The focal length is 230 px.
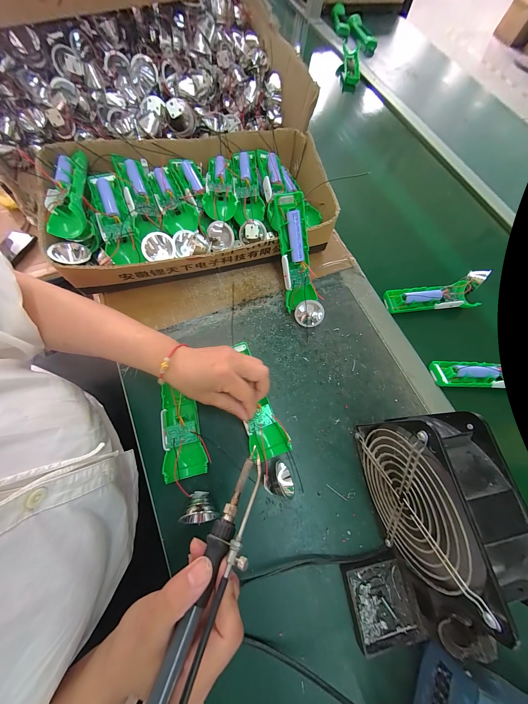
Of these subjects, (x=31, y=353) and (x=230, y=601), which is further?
(x=31, y=353)

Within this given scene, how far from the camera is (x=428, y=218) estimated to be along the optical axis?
0.57 metres

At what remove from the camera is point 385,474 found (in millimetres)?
253

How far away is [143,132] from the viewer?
13.99 inches

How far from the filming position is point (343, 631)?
244 millimetres

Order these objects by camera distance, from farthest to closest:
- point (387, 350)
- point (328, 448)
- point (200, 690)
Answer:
point (387, 350), point (328, 448), point (200, 690)

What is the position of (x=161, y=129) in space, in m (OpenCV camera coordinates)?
(-0.165, -0.357, 0.368)

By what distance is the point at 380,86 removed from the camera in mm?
586

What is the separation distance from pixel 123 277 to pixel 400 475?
1.352 feet

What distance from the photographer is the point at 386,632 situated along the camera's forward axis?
0.24 meters

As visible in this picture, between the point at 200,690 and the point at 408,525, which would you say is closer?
the point at 200,690

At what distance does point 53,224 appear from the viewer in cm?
28.3

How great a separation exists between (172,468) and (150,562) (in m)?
0.10

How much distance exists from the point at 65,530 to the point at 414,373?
0.43m

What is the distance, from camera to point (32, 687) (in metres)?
0.14

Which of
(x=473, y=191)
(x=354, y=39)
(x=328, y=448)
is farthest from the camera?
(x=354, y=39)

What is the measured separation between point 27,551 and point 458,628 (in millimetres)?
349

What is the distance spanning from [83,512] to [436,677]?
35.3 centimetres

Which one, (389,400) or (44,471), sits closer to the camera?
(44,471)

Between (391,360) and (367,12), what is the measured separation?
1.06 m

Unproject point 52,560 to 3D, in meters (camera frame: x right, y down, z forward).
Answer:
(-0.153, 0.150, 0.165)

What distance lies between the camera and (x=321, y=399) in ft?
1.10

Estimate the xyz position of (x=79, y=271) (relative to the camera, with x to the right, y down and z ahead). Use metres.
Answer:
(-0.230, -0.100, 0.285)
